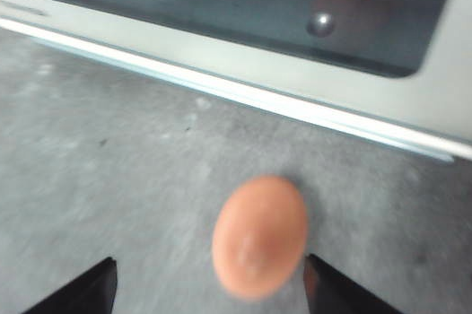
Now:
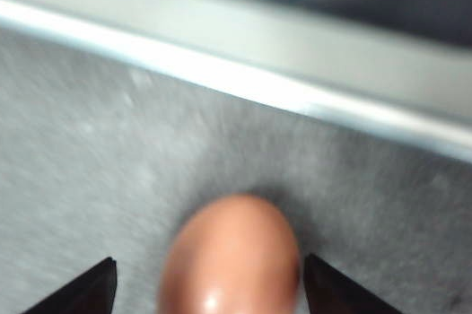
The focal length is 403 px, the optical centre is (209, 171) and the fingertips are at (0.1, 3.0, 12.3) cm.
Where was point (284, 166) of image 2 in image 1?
[301, 164]
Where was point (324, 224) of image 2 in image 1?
[329, 204]
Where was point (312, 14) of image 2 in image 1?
[323, 60]
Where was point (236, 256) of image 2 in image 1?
[263, 213]
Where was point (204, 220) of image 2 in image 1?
[241, 196]
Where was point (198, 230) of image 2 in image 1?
[237, 203]
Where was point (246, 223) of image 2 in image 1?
[271, 193]
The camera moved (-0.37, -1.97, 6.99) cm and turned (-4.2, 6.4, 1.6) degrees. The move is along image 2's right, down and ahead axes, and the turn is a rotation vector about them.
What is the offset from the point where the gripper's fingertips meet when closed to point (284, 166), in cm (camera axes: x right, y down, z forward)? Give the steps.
Same point in image 1: (301, 164)
Lens distortion: small
With the camera's turn undone = (301, 164) rotated by (4.2, -6.4, -1.6) degrees = (254, 133)
Disparity in y = 133 - 166 = -33 px
Pixels from centre = 133 - 171 = -38 px
Depth = (focal length * move down - pixels from centre * move ahead) / disparity = (403 * (-1.97) - (-38) * 6.99) / (-33) = (-793.91 - (-265.62)) / (-33) = -528.29 / (-33) = 16.0 cm
Right of the camera = (x - centre x) * depth / focal length = (284 - 209) * 16.0 / 403 = 3.0 cm
Down from the camera = (y - centre y) * depth / focal length = (166 - 171) * 16.0 / 403 = -0.2 cm
Offset = (right, down, depth) - fingertips = (3.0, -0.2, 16.0) - (0.1, 3.0, 12.3) = (2.9, -3.2, 3.7) cm
Is that point where the fingertips would close? no
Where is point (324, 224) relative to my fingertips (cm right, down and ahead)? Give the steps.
Same point in image 1: (329, 204)
Lens distortion: small
With the camera's turn undone = (329, 204) rotated by (4.2, -6.4, -1.6) degrees = (282, 171)
Disparity in y = 171 - 224 = -53 px
Pixels from centre = 171 - 171 = 0 px
Depth = (focal length * move down - pixels from centre * move ahead) / disparity = (403 * (-1.97) - 0 * 6.99) / (-53) = (-793.91 - 0) / (-53) = -793.91 / (-53) = 15.0 cm
Right of the camera = (x - centre x) * depth / focal length = (324 - 209) * 15.0 / 403 = 4.3 cm
Down from the camera = (y - centre y) * depth / focal length = (224 - 171) * 15.0 / 403 = 2.0 cm
Offset = (right, down, depth) - fingertips = (4.3, 2.0, 15.0) - (0.1, 3.0, 12.3) = (4.2, -1.0, 2.7) cm
Is that point where the fingertips would close? no
